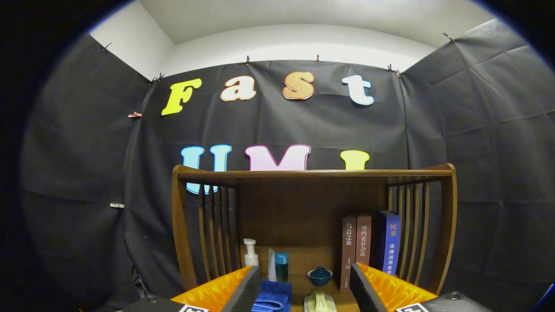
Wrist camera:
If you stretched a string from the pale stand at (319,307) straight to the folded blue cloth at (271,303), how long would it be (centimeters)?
11 cm.
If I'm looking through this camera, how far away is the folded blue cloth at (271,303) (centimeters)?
30 cm.
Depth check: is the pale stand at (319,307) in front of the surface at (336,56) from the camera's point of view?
Yep.
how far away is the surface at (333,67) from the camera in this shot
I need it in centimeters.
122 cm.
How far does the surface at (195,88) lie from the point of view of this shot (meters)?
1.21 m.
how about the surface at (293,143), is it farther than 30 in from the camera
Yep.
